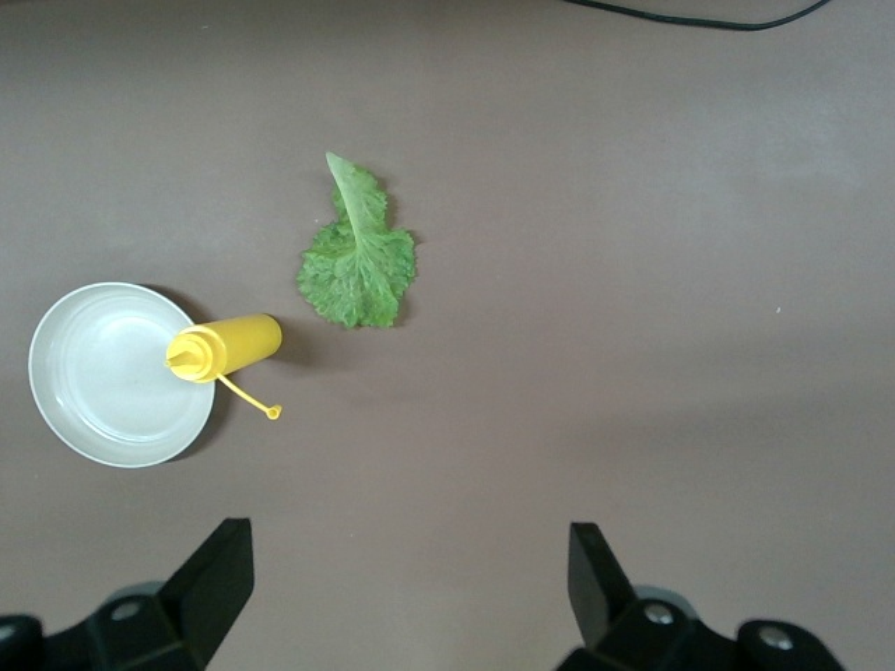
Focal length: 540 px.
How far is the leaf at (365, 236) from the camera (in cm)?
54.4
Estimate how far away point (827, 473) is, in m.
0.568
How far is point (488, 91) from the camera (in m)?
0.529
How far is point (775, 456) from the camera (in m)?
0.568
